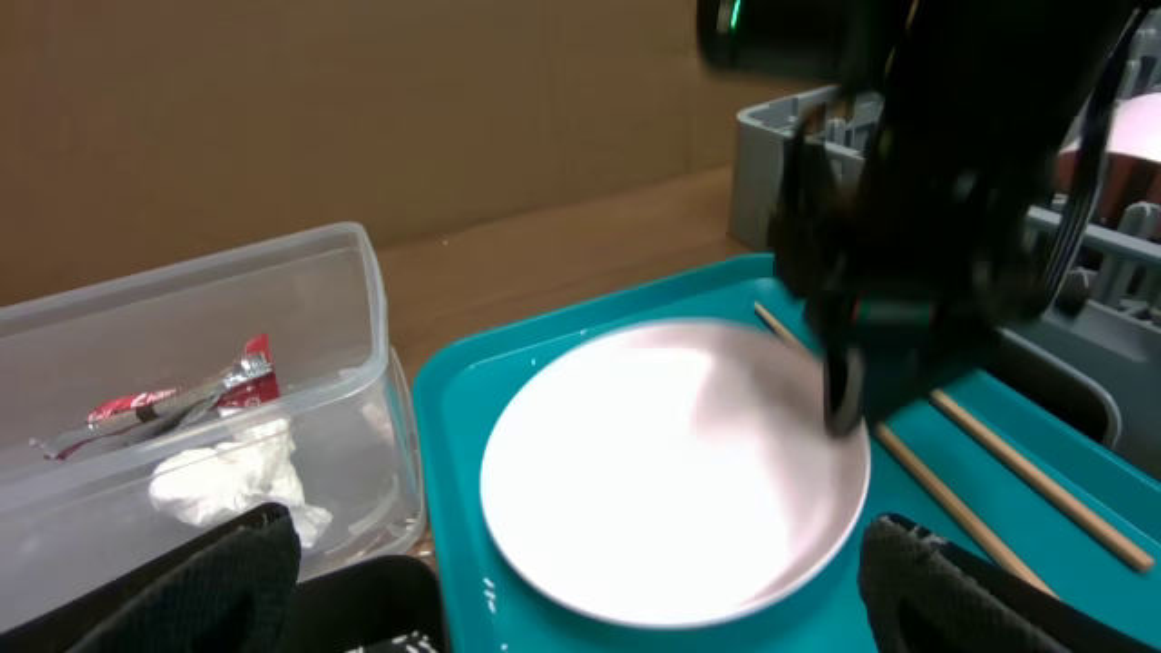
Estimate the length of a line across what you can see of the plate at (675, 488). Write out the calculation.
Actual size: about 18.4 cm
Edges: (481, 474), (868, 474)
Apparent size = 868 - 481 = 387 px
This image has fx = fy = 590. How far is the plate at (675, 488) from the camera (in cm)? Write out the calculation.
Depth = focal length * actual size / apparent size = 590 * 18.4 / 387 = 28.1 cm
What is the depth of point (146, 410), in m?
0.349
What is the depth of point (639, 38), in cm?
56.6
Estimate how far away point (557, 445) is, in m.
0.326
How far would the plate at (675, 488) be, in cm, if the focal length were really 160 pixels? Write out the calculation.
Depth = focal length * actual size / apparent size = 160 * 18.4 / 387 = 7.6 cm
